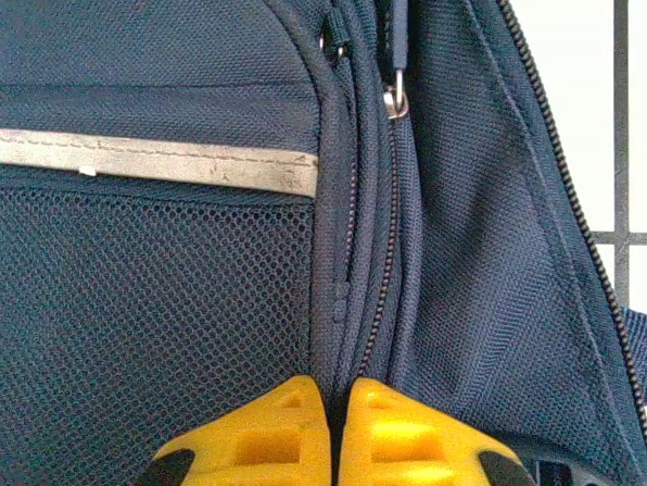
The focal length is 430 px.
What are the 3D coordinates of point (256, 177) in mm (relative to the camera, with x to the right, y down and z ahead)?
(-18, -18, 118)

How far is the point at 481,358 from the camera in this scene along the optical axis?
107mm

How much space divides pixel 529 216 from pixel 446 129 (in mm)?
30

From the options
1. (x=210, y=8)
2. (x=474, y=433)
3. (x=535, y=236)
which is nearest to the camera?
(x=474, y=433)

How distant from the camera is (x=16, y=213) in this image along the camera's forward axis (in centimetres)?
12.8

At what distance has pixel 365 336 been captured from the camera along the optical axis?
4.14 inches

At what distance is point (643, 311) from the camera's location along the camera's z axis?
0.390ft

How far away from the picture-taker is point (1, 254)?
0.13 m

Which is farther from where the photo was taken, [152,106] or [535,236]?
[152,106]

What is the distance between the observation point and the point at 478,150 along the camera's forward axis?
4.28 inches

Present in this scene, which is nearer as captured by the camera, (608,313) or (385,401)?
(385,401)

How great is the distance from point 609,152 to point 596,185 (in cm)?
1.0

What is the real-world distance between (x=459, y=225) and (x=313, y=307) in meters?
0.04

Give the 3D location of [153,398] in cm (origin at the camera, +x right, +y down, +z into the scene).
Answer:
(-4.7, 4.3, 11.6)

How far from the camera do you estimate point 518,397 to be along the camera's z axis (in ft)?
0.36

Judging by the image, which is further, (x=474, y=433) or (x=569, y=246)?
(x=569, y=246)

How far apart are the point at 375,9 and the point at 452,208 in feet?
0.19

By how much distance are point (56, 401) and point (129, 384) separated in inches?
0.95

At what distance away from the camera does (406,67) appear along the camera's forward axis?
4.62 inches

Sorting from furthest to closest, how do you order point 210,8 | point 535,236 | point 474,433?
point 210,8
point 535,236
point 474,433

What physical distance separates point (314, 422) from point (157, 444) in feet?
0.21

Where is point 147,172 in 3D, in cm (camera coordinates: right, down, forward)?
(-5.1, -2.0, 12.4)

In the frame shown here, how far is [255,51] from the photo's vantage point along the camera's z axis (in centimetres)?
12.2
